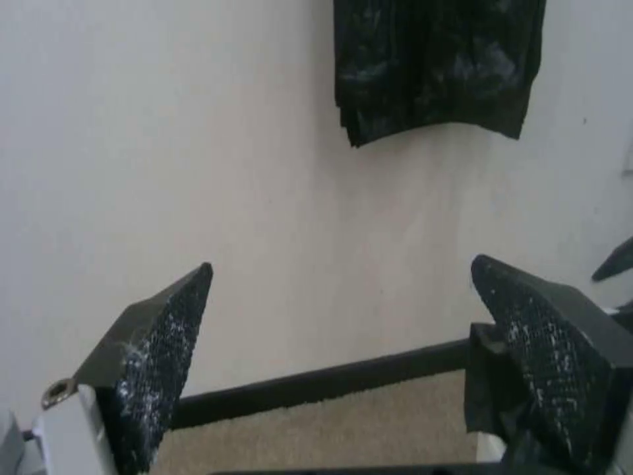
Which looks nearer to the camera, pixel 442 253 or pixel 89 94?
pixel 89 94

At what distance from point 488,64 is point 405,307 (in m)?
0.357

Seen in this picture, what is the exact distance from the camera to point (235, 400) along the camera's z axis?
653 mm

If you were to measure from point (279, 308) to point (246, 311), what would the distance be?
60mm

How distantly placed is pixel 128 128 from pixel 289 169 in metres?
0.242

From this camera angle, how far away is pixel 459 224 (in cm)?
59.6

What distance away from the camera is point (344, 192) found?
548mm

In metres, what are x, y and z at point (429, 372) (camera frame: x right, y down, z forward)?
(0.245, 0.215, 0.684)

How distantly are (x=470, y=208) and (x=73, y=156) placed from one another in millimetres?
657

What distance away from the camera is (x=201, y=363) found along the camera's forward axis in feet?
2.011

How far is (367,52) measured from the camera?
412 millimetres

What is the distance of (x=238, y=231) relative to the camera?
544 millimetres

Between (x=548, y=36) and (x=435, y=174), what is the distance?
229 mm

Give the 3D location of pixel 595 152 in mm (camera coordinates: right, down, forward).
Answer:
(516, -121, 577)

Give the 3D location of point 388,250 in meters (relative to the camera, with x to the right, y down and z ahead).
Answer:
(0.136, 0.015, 0.596)

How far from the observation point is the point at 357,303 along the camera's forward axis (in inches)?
24.63

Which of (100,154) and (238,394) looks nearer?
(100,154)

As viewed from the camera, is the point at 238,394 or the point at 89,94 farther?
the point at 238,394

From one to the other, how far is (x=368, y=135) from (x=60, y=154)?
1.478 ft

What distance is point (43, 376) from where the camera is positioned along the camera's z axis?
22.12 inches

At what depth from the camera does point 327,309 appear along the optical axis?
0.621 meters
